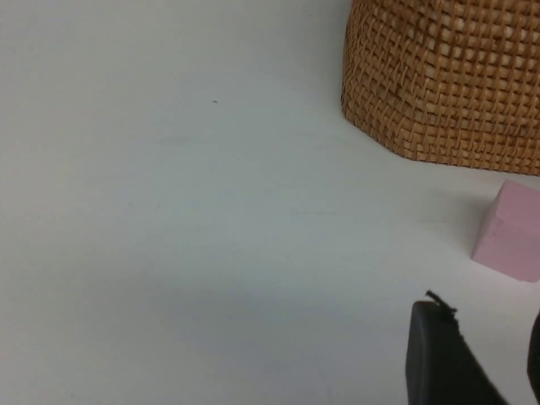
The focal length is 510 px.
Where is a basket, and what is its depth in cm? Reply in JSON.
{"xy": [496, 85], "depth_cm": 28.5}
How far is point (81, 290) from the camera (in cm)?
22.7
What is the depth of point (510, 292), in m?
0.262
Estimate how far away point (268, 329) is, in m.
0.226
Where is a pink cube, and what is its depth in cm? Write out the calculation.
Position in the image: (523, 229)
Endpoints: (507, 274), (539, 192)
Apparent span = √((539 - 507)² + (274 - 192)²) = 88 px
Physical span ≈ 4.6 cm
Distance = focal length · physical span / apparent span = 510 · 4.6 / 88 = 26.7 cm
